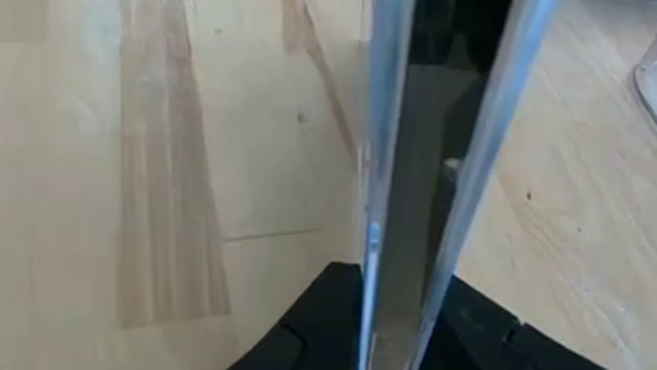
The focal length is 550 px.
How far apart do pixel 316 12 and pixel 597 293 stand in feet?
0.46

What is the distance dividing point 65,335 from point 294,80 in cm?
10.7

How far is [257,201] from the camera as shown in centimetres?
15.9

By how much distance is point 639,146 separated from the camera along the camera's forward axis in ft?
0.68

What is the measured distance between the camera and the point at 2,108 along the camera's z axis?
15.8 cm

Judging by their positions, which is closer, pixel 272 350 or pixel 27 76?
pixel 272 350

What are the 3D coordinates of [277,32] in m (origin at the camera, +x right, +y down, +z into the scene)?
(-0.019, -0.056, 0.202)

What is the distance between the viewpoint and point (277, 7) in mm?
210

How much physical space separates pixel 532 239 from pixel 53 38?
0.551 ft

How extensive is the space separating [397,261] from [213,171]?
0.338 feet

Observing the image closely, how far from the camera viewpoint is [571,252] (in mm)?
173

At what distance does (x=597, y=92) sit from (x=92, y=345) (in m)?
0.20

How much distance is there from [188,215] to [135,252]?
17 millimetres

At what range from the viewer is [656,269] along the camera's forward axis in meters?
0.18

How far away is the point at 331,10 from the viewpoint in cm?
21.5

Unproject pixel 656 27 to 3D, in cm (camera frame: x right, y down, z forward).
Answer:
(15.6, -7.5, 25.8)

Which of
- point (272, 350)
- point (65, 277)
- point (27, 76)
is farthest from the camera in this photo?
point (27, 76)

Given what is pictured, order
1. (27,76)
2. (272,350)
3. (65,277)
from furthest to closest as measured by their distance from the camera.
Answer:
1. (27,76)
2. (65,277)
3. (272,350)

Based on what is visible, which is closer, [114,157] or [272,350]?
[272,350]

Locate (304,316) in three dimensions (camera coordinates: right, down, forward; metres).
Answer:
(-0.003, 0.018, 0.076)

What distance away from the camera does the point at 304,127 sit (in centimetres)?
17.8

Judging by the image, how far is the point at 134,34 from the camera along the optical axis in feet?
0.61

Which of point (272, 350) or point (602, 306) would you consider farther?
point (602, 306)
